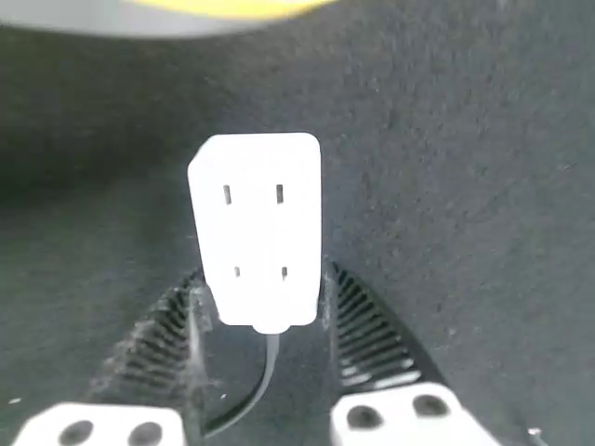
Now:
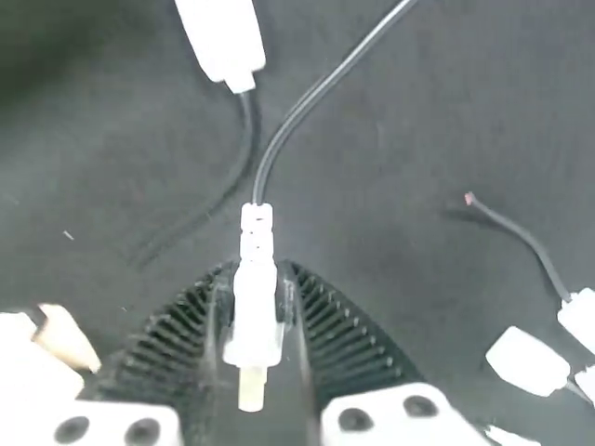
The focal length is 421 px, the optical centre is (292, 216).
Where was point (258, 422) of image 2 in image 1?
out of view
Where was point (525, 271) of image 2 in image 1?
out of view
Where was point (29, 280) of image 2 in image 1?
out of view
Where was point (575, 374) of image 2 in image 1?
out of view
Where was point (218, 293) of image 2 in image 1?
on the gripper
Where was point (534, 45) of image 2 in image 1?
out of view
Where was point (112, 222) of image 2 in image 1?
[71, 387]
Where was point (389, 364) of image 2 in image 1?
on the gripper
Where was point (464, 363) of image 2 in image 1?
out of view
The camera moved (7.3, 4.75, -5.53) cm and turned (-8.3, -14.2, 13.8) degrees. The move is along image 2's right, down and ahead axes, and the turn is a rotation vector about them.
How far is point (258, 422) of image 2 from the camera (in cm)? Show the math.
Same point in image 1: out of view, so can't triangulate
Estimated depth ~ 29.3 cm
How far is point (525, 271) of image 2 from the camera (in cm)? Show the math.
Same point in image 1: out of view, so can't triangulate
Estimated depth ~ 26.3 cm
